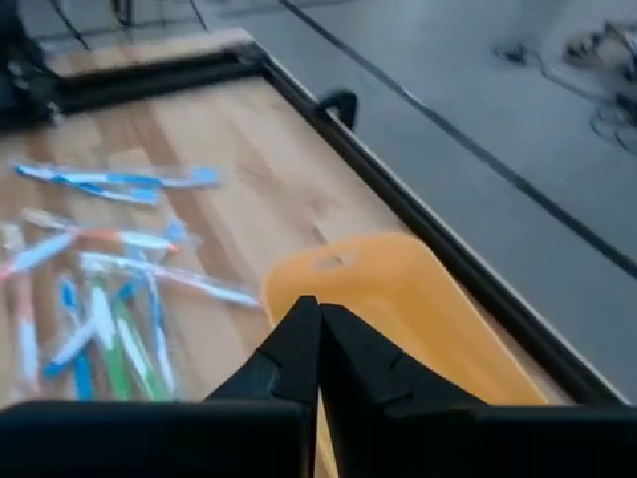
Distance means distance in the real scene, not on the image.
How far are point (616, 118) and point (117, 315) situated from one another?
290.3 cm

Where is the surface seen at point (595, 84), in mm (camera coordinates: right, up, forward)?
(1648, 927, 2744)

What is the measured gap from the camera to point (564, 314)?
1.555 m

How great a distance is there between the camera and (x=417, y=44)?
9.349 feet

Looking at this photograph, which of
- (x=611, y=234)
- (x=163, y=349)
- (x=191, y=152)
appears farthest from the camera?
(x=611, y=234)

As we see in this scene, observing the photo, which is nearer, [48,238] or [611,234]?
[48,238]

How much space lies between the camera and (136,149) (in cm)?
52.5

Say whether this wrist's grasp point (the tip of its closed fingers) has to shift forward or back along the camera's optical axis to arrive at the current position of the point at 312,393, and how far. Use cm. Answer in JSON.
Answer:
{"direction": "back", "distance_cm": 4.8}

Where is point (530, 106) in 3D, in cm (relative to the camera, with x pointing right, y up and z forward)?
(115.5, 72.7, 248.8)

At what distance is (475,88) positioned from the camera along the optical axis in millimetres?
2554

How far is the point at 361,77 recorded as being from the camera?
2.484 meters

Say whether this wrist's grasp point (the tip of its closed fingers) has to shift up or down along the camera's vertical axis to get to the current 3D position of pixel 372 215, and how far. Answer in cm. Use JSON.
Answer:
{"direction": "up", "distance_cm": 4.6}

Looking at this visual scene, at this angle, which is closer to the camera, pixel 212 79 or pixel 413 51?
pixel 212 79

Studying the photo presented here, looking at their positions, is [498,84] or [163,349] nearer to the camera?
[163,349]

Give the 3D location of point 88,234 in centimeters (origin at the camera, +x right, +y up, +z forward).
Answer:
(-23.4, 0.5, 41.8)

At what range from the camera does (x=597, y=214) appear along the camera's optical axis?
194.2cm

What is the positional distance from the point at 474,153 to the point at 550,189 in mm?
361

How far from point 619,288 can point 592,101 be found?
1.442 m

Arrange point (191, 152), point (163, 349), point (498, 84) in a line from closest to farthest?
point (163, 349), point (191, 152), point (498, 84)

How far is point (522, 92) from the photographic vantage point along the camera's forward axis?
8.510 feet

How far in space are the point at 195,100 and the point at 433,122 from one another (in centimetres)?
185.2

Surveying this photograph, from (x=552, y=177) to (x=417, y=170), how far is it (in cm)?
63.8

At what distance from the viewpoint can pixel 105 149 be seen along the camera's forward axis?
518mm

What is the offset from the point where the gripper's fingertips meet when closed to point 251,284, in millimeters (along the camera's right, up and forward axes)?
(-65, -25, 303)

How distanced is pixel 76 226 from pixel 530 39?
344.8 cm

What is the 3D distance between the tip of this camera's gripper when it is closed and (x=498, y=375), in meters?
0.255

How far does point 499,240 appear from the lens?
1.751 meters
